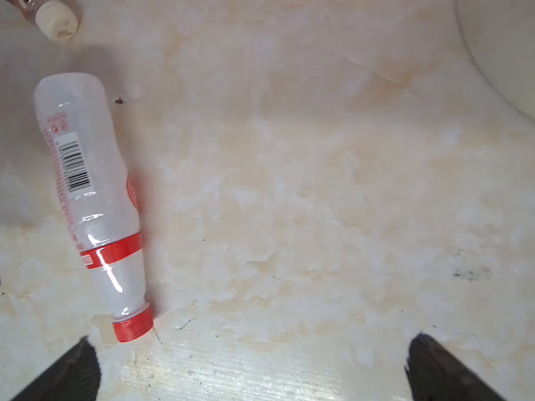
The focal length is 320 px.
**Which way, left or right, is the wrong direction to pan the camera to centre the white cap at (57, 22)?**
right

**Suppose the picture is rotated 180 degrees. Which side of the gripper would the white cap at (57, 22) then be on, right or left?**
right

